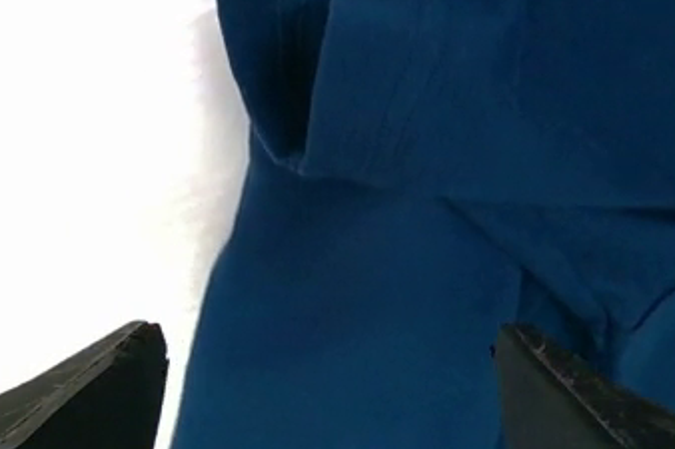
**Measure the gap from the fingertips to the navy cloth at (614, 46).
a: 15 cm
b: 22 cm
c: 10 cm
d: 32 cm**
c

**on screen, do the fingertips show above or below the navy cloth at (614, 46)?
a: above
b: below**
b

